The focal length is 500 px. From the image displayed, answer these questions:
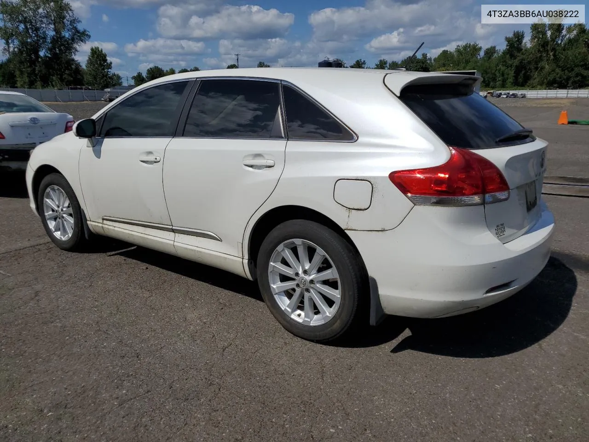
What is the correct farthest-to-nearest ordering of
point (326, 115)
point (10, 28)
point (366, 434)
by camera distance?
point (10, 28) > point (326, 115) > point (366, 434)

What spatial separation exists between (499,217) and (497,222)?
4cm

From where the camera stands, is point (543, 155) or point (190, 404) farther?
point (543, 155)

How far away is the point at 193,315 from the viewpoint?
372cm

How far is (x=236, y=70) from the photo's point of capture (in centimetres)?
384

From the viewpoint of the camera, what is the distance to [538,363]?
3.01 m

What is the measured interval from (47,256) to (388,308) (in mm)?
3642

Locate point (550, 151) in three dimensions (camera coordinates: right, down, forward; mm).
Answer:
(6266, -1695, 12305)

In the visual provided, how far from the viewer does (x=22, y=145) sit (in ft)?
25.5

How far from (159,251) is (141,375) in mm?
1504

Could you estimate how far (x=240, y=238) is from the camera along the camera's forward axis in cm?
350

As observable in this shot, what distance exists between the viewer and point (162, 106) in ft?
13.5

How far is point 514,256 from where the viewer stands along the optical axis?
2830mm

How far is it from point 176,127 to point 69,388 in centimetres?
204

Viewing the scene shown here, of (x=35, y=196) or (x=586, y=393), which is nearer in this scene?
(x=586, y=393)

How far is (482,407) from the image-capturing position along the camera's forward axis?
2.62 metres

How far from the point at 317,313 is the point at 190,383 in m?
0.92

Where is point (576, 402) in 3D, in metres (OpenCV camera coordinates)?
(1.48, 0.95, 2.63)

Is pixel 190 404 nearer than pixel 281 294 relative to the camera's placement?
Yes

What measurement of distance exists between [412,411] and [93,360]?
1.91m

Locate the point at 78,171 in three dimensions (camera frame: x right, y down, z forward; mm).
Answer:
(-1986, -452, 4633)

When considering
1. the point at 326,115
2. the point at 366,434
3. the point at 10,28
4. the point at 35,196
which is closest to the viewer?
the point at 366,434

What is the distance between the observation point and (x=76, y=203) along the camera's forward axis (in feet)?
15.8
